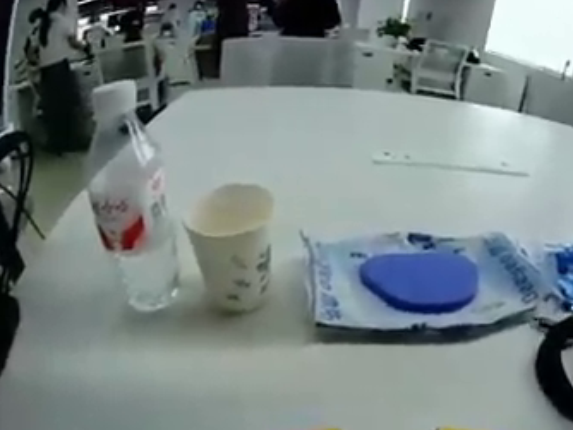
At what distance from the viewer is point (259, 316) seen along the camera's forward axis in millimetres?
276

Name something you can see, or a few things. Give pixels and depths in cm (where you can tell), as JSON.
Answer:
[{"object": "big white table", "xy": [397, 124], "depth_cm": 73.3}, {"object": "paper cup", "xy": [230, 247], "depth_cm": 23.7}, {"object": "water bottle", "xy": [131, 208]}]

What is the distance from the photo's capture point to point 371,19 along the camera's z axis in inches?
189.58

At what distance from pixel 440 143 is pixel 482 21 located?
4522mm

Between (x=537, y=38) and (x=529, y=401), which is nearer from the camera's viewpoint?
(x=529, y=401)

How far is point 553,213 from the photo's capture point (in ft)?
1.41

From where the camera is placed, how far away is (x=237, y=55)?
109.9 cm

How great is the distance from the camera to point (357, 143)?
24.27 inches

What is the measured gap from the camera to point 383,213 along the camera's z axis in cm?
41.0

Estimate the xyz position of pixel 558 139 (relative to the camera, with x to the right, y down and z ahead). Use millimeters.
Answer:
(764, -259, 828)

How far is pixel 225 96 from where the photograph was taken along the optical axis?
94.3cm

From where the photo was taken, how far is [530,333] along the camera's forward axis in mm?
239

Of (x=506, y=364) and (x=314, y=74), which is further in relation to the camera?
(x=314, y=74)

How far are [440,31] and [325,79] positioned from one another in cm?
465.7

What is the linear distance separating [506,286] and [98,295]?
0.38m

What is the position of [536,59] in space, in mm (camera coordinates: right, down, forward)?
(2486, -1841, 2980)

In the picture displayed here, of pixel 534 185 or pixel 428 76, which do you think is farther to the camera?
pixel 428 76

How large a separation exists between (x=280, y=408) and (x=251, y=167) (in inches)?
14.77
